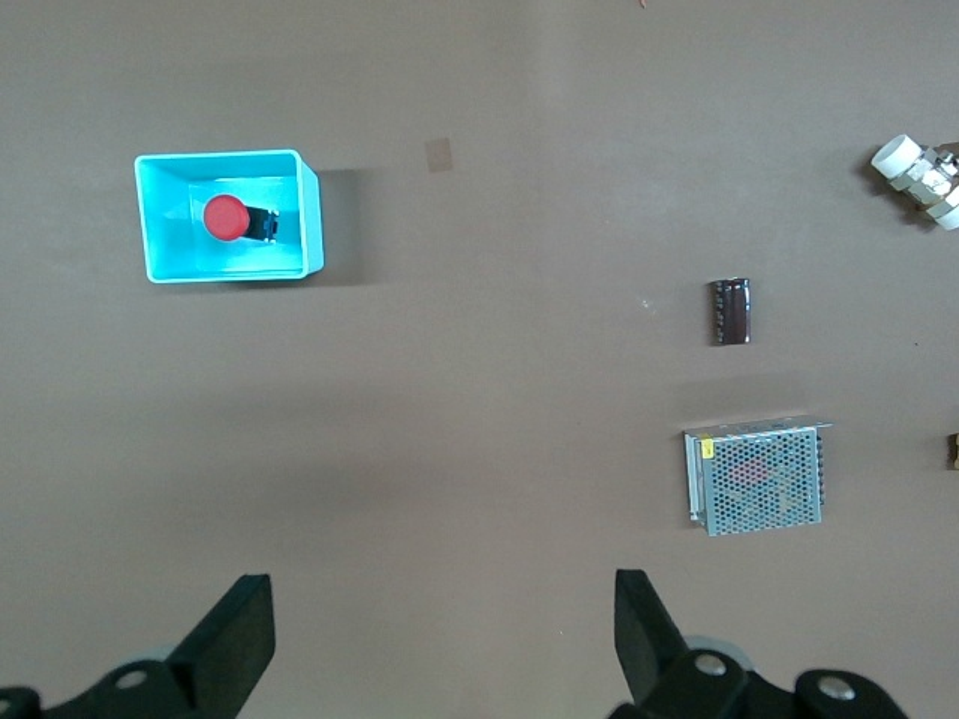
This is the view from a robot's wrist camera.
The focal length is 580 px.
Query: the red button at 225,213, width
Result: Around 3.9 centimeters.
